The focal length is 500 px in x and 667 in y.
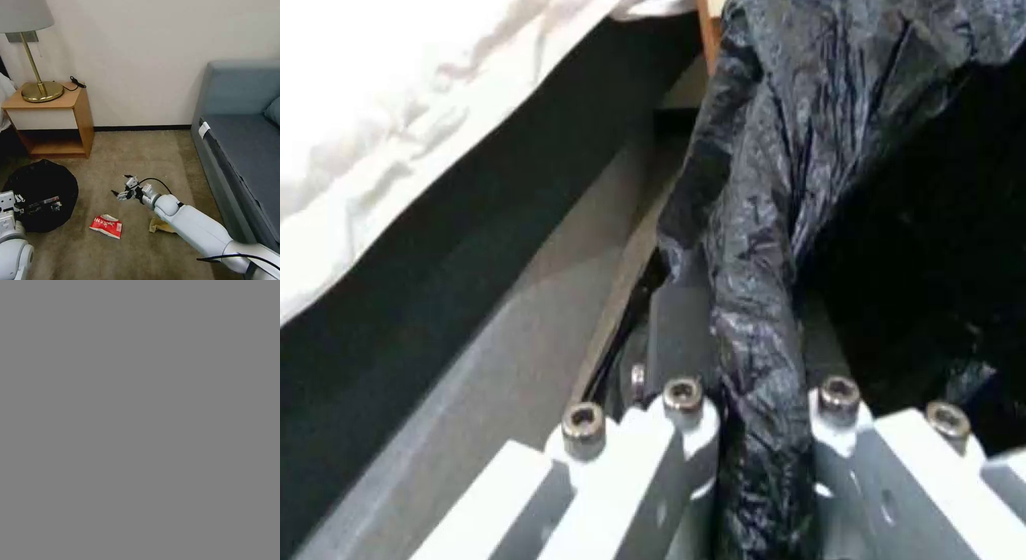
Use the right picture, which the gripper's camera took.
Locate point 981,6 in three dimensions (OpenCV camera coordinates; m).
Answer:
(0.084, -0.053, 0.121)

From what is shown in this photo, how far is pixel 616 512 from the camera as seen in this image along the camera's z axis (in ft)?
0.24

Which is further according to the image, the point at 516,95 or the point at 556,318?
the point at 556,318

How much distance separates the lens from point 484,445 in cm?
48.5

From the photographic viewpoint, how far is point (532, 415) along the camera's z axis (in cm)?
55.9

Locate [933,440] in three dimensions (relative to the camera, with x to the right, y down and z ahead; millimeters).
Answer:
(45, 19, 76)

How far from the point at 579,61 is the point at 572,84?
2.0 centimetres

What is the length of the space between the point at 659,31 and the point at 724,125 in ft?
1.93

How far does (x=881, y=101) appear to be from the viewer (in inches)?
4.42

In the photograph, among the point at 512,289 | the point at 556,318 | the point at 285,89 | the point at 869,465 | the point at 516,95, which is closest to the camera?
the point at 869,465

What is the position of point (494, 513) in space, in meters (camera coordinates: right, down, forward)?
(-0.024, 0.026, 0.074)

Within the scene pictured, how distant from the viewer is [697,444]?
9.0 cm

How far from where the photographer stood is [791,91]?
0.11m

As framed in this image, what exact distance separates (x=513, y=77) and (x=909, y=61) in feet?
1.17

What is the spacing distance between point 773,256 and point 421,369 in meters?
0.39

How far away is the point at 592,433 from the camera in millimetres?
89

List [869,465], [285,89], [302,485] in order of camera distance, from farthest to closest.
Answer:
[302,485]
[285,89]
[869,465]

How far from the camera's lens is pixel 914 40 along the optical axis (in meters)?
0.11

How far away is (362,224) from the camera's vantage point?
1.083ft

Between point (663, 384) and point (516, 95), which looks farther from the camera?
point (516, 95)

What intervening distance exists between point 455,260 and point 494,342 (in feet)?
0.28

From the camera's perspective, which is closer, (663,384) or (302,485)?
(663,384)

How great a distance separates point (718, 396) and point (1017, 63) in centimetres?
10.9
